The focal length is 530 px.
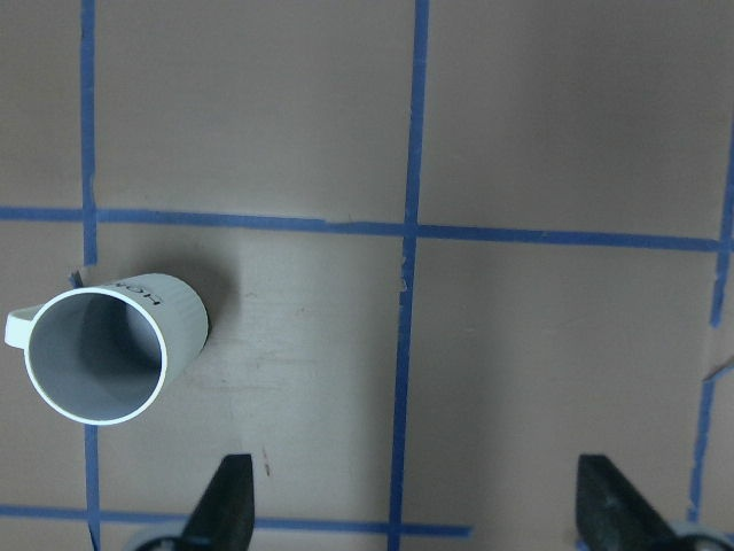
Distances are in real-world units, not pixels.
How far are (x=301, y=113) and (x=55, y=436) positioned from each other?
1.036ft

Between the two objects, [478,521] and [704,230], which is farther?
[478,521]

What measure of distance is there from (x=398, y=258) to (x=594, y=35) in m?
0.215

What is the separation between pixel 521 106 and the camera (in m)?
0.389

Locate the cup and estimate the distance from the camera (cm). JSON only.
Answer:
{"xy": [110, 349], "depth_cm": 39.6}

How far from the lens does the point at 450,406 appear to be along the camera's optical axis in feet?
1.367

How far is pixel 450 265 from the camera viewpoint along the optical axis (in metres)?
0.403

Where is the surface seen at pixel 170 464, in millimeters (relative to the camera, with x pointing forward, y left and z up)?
(421, 158, -148)

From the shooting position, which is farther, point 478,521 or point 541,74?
point 478,521

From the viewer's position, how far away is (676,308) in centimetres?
40.9

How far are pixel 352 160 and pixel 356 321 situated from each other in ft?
0.399

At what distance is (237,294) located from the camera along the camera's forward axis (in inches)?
15.93

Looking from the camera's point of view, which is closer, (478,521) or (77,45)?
(77,45)

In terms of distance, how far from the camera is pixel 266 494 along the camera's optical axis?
1.391ft

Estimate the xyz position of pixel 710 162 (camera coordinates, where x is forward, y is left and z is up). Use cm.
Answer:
(39.5, -25.4, 8.6)

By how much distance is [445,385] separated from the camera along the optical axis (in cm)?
41.4

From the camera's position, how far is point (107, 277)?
15.83 inches

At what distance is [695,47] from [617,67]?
0.193ft
